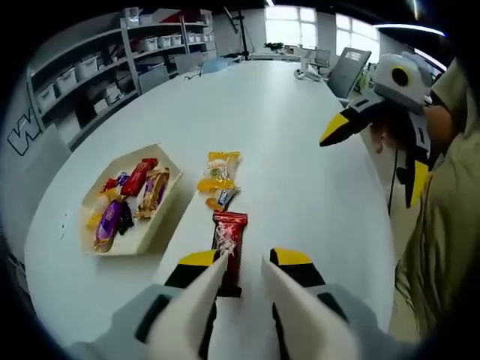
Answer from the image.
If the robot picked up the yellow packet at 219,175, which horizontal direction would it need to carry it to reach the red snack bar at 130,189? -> left
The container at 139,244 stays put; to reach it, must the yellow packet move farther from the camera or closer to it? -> closer
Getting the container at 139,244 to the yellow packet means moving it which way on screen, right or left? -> right
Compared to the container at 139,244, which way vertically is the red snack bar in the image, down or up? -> up
